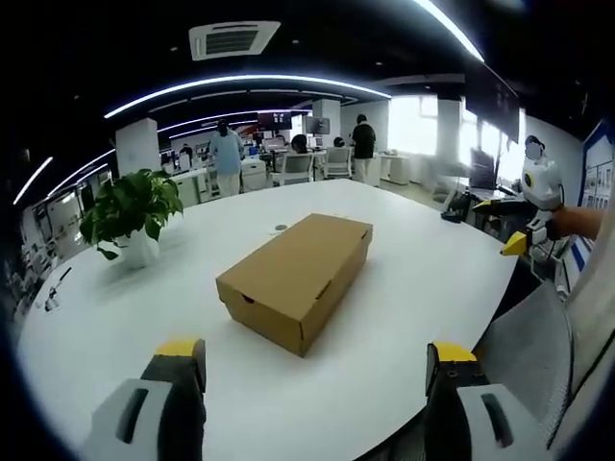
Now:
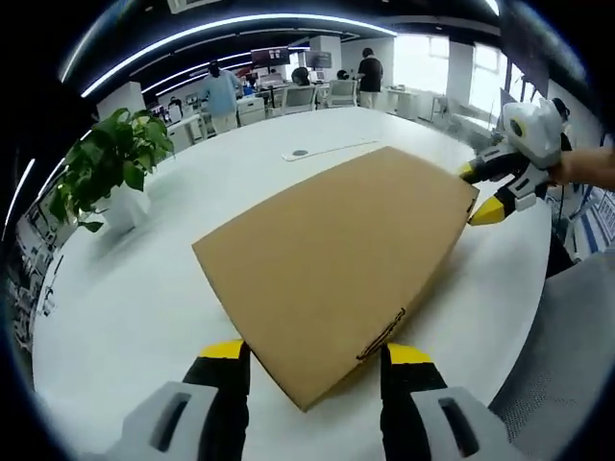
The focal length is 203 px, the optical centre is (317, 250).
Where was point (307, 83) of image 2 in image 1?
[304, 150]
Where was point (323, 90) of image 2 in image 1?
[321, 156]
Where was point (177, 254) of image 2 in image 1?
[181, 294]
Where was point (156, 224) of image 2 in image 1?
[164, 268]
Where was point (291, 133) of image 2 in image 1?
[280, 207]
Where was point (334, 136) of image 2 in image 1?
[314, 211]
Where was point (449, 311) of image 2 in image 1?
[369, 347]
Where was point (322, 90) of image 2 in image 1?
[320, 156]
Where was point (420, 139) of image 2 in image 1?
[389, 210]
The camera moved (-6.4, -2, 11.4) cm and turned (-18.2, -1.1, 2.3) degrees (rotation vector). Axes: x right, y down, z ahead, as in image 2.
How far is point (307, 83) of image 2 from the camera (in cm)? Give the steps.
Same point in image 1: (304, 150)
Lens distortion: too large to triangulate
Depth by eye ≈ 170.8 cm
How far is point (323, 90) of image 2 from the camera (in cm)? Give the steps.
Same point in image 1: (321, 156)
Lens distortion: too large to triangulate
Depth by eye ≈ 254.2 cm
